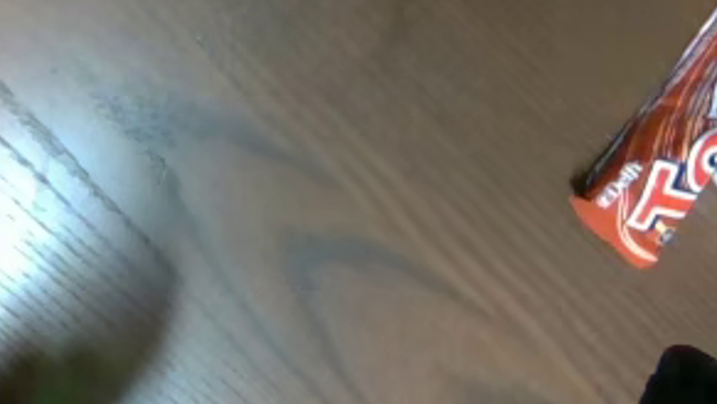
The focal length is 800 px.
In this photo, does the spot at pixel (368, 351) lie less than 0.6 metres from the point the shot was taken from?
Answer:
yes
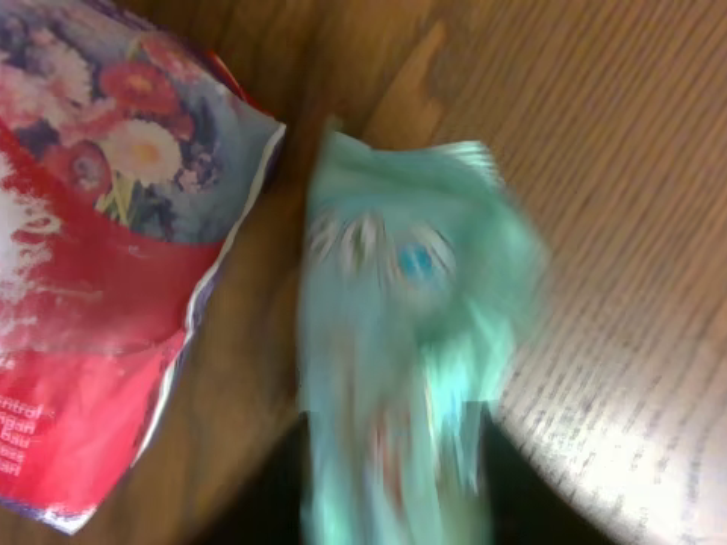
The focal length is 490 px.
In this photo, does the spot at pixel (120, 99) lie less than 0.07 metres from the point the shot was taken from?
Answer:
no
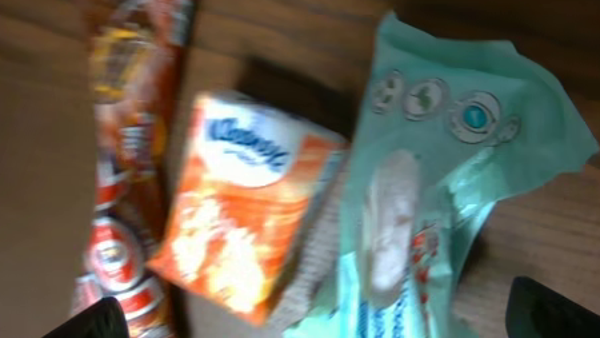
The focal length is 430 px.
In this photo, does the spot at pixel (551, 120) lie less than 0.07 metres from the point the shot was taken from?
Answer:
no
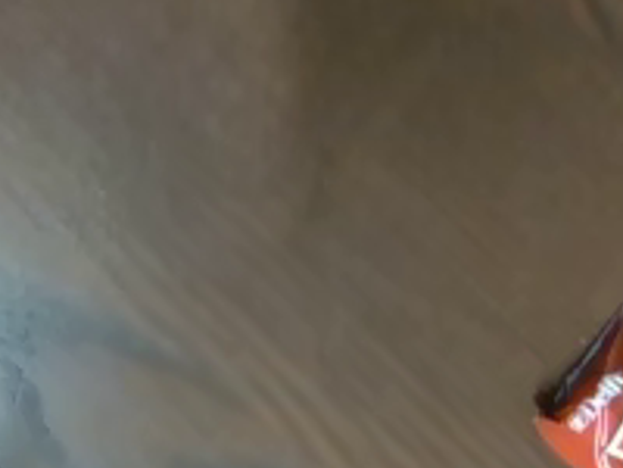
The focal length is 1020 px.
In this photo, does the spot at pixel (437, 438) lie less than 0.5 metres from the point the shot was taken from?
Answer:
yes
